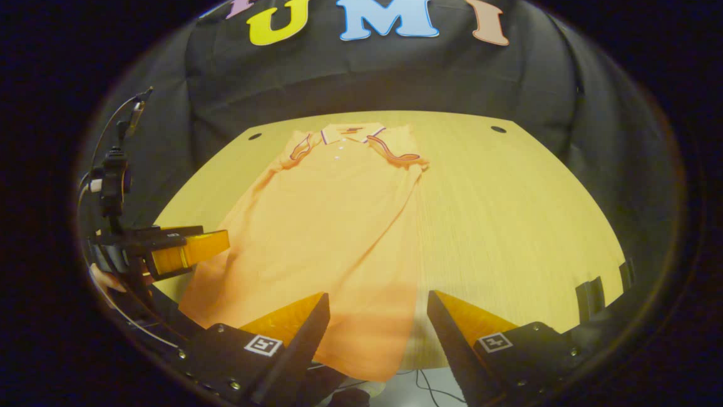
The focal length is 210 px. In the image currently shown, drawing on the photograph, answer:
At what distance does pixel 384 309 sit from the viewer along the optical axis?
0.588 feet

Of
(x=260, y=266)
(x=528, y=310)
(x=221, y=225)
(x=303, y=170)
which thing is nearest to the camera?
(x=528, y=310)

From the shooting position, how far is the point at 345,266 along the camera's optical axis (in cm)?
22.2

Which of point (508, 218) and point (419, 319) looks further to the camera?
point (508, 218)

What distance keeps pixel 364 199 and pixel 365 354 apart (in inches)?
9.25

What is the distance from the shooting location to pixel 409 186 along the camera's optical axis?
1.016 ft

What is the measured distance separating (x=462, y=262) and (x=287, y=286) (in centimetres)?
21.2

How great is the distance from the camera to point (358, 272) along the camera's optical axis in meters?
0.216

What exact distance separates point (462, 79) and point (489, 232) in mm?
619

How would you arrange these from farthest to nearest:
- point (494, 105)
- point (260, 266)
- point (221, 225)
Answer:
1. point (494, 105)
2. point (221, 225)
3. point (260, 266)

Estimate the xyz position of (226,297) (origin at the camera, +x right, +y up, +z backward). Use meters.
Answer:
(-0.182, -0.137, -0.191)

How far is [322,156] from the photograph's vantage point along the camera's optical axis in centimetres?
40.6

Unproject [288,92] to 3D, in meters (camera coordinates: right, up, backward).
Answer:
(-0.293, 0.487, -0.629)

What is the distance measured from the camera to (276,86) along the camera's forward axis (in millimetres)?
608

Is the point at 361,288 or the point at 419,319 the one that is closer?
the point at 419,319

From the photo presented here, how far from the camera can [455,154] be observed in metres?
0.378

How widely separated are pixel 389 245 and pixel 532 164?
0.409m

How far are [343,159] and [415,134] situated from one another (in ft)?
0.674

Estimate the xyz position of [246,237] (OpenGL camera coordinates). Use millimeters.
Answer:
(-176, -56, -264)

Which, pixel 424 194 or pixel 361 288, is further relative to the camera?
pixel 424 194

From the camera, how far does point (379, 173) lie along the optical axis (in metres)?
0.345

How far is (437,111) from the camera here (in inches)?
23.84

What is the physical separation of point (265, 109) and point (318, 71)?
0.291 metres
